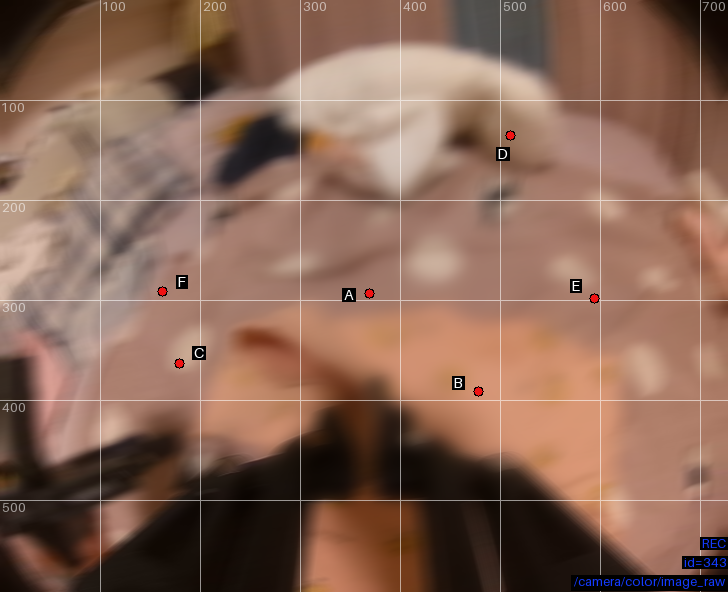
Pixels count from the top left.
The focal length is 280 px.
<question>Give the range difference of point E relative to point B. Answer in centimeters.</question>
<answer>3.9 centimeters.</answer>
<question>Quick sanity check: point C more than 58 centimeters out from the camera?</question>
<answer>No.</answer>
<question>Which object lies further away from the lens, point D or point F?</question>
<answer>Point F.</answer>
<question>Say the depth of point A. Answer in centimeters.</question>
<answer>34.0 centimeters.</answer>
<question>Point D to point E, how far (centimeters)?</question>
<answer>26.7 centimeters.</answer>
